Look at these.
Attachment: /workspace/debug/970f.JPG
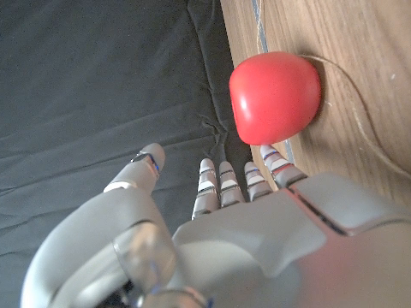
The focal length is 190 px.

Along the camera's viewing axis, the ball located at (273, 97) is 142 mm out.
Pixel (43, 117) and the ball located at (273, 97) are 711 mm apart.
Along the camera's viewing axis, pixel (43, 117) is 589 mm out.
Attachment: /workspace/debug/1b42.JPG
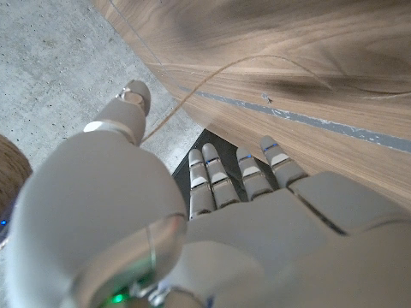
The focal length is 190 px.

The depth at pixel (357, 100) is 185 mm.
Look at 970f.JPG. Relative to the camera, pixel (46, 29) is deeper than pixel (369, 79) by 545 mm.
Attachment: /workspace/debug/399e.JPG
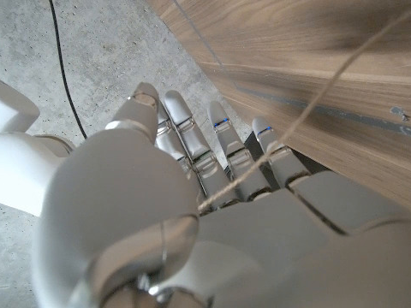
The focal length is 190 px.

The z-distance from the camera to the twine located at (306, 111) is 363 mm.
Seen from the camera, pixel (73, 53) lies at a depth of 603 mm.
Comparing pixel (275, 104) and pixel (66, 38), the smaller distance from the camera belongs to pixel (275, 104).
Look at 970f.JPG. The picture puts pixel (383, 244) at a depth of 48 mm.
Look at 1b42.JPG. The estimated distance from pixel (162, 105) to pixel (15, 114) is 509 mm.
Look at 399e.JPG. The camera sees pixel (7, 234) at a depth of 720 mm.
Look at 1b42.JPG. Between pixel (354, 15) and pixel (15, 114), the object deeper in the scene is pixel (15, 114).
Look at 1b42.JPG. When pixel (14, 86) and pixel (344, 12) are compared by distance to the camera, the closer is pixel (344, 12).
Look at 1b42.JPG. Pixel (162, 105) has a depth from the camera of 882 mm.
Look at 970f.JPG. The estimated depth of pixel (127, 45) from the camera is 605 mm.
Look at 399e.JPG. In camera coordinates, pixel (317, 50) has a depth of 250 mm.
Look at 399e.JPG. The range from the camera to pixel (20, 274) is 797 mm.
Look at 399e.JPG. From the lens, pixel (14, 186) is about 190 mm away.
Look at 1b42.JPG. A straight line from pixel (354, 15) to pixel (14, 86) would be 877 mm long.
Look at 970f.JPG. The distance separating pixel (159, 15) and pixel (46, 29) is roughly 393 mm.
